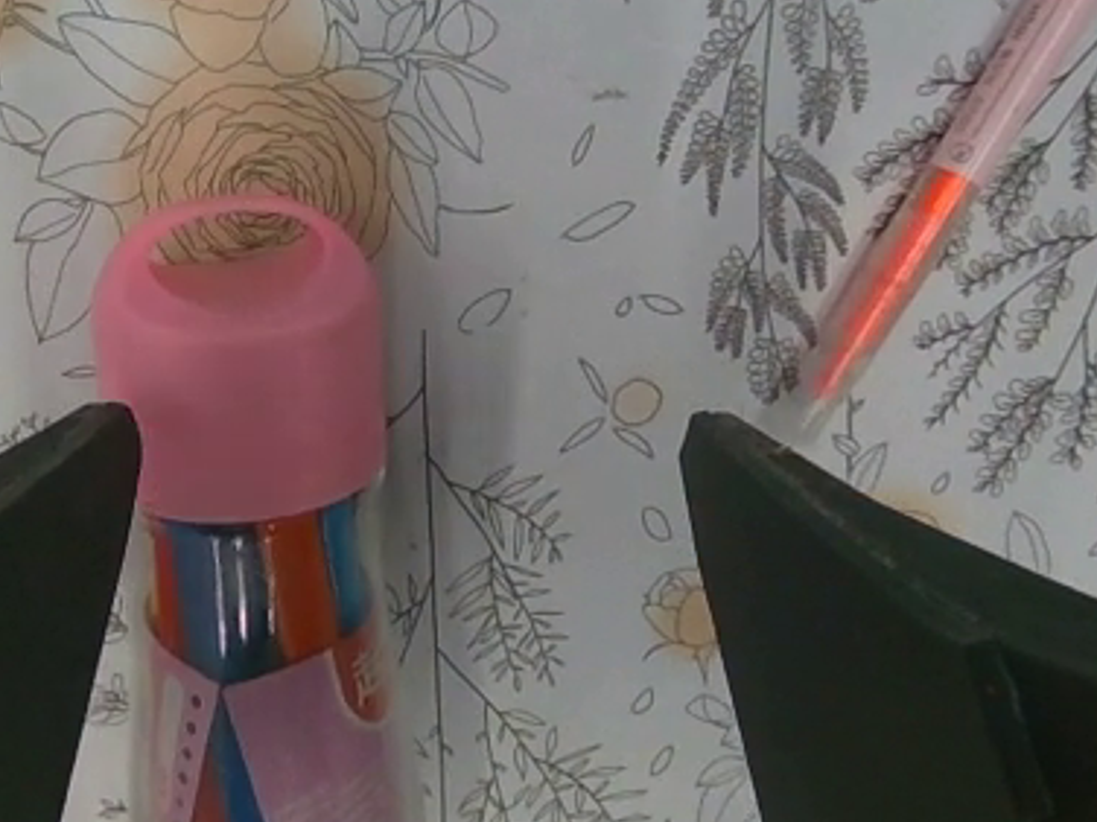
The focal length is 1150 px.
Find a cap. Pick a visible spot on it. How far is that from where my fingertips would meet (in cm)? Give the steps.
Where the fingertips would meet: pixel (407, 431), depth ~ 14.9 cm
Cap: pixel (243, 362), depth ~ 15.5 cm
Forward = object depth - fingertip depth = 15.5 - 14.9 = 0.6 cm
Right of the fingertips ~ -2.2 cm
Down from the fingertips ~ -0.9 cm
Distance = sqrt(forward**2 + right**2 + down**2) = sqrt(0.6**2 + (-2.2)**2 + (-0.9)**2) = 2.5 cm
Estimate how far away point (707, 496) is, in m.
0.141
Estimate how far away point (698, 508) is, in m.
0.145
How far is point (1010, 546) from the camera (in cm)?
22.7
